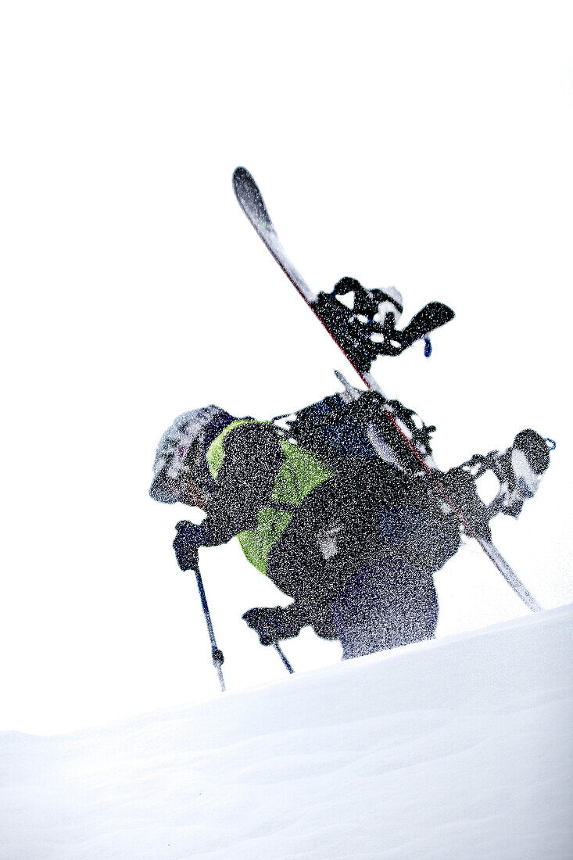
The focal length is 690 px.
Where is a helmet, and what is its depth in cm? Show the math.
Pixel: (183, 448)
Edges: (151, 496), (213, 406)
Apparent size = √((213 - 151)² + (496 - 406)²) = 109 px
Actual size ≈ 30.0 cm
Depth = focal length · actual size / apparent size = 690 · 30.0 / 109 = 189.9 cm
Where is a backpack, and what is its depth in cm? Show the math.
Pixel: (350, 431)
Edges: (273, 421), (429, 439)
Apparent size = √((429 - 273)² + (439 - 421)²) = 157 px
Actual size ≈ 41.1 cm
Depth = focal length · actual size / apparent size = 690 · 41.1 / 157 = 180.6 cm
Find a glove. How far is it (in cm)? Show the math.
Pixel: (273, 624)
Edges: (242, 618), (299, 627)
Apparent size = √((299 - 242)² + (627 - 618)²) = 58 px
Actual size ≈ 15.3 cm
Depth = focal length · actual size / apparent size = 690 · 15.3 / 58 = 182.0 cm
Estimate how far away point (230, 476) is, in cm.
174.9
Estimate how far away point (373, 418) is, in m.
1.786
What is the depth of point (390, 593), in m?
1.764
